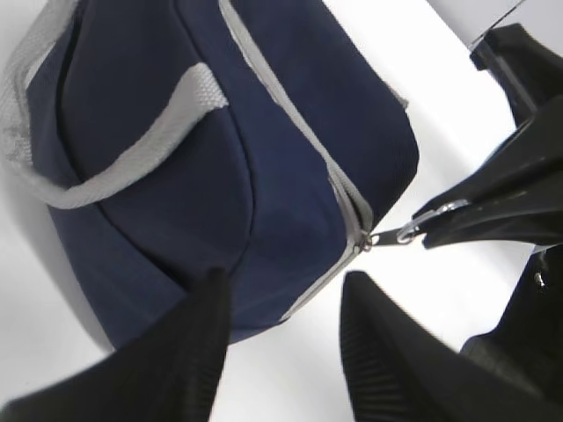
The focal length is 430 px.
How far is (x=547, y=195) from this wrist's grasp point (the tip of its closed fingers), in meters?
0.119

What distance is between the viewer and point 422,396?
63 mm

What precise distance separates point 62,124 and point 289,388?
26.6cm

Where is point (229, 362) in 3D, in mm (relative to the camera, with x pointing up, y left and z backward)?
(-134, 42, -350)

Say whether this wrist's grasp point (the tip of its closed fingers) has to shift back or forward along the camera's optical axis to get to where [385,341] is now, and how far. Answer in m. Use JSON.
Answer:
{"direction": "back", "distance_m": 0.038}

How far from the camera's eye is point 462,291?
0.488 m

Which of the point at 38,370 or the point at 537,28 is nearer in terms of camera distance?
the point at 38,370

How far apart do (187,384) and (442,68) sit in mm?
705

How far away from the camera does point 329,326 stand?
0.401m

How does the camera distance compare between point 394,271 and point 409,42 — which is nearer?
point 394,271

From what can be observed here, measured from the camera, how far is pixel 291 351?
1.232ft

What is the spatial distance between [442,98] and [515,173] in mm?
511

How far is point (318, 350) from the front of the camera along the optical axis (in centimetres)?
38.6

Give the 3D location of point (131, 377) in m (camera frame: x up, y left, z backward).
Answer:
(-0.027, 0.023, -0.065)

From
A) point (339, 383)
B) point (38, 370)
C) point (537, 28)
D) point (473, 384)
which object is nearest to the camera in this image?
point (473, 384)

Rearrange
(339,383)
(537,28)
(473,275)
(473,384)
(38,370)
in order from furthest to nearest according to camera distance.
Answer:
1. (537,28)
2. (473,275)
3. (339,383)
4. (38,370)
5. (473,384)

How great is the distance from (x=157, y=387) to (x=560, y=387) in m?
0.570

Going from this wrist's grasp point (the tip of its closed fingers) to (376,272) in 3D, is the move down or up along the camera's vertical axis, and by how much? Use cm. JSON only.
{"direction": "down", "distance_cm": 4.7}

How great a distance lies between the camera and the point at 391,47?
647 millimetres

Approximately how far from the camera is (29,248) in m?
0.329

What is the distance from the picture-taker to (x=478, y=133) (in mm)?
641

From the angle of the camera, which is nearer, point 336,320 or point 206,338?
point 206,338

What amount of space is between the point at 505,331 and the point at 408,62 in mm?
389

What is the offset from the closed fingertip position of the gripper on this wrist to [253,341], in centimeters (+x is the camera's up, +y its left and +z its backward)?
(-9.0, 2.6, -24.4)

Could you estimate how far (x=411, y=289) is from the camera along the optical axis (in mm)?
458

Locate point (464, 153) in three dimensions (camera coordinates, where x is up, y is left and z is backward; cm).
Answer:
(6.0, -25.5, -60.6)
